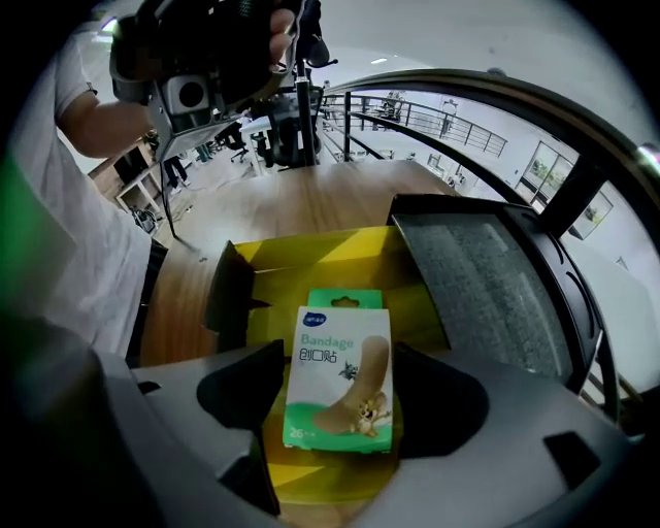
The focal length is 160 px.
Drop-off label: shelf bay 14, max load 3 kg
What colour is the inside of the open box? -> The inside of the open box is yellow.
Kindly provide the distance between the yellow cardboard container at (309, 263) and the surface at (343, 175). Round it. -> ~23 centimeters.
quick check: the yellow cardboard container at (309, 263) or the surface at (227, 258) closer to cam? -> The surface at (227, 258).
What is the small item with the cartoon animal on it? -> A box of bandages
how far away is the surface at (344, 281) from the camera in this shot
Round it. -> ~16 centimeters.
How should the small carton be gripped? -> Gently by its sides, without crushing it
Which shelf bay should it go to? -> It should go to shelf bay 14.
